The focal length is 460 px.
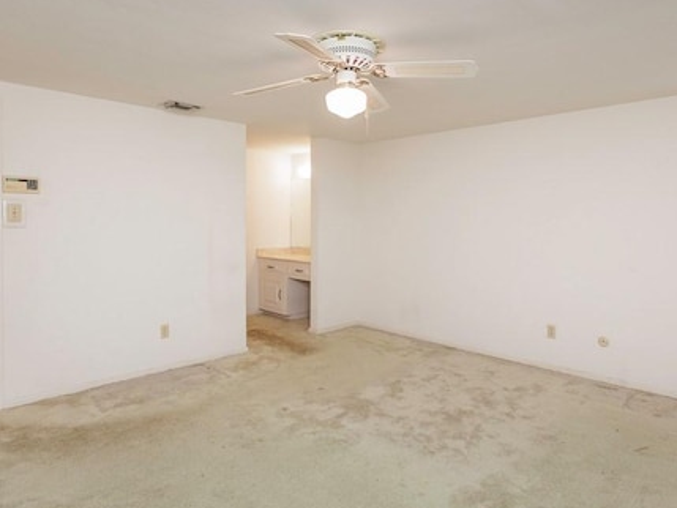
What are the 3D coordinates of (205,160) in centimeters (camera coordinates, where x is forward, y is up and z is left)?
(441, 90, 125)

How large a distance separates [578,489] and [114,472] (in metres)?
2.43

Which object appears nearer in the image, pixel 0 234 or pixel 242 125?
pixel 0 234

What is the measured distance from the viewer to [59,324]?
3699 millimetres

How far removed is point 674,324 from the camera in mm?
3515

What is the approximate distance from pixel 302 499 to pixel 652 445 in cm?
213

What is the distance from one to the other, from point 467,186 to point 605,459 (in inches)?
110

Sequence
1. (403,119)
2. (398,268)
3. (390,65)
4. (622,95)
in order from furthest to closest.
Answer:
(398,268) → (403,119) → (622,95) → (390,65)

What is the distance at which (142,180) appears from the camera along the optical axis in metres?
4.05

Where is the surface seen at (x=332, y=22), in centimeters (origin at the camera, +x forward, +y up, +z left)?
(210, 108, 3)

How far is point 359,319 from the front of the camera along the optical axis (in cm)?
590

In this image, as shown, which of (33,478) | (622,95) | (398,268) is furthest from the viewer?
(398,268)

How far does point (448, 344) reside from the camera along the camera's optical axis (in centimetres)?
502

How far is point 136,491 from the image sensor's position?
96.4 inches

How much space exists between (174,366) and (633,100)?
4.49m

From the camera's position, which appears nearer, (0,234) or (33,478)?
(33,478)

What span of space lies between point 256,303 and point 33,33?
14.9 feet

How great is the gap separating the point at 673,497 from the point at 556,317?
198cm

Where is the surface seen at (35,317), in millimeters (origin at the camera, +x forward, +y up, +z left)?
(3587, -466, 2254)

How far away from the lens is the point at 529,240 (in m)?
4.32

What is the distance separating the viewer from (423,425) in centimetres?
314

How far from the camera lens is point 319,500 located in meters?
2.36

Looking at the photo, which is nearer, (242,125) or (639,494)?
(639,494)
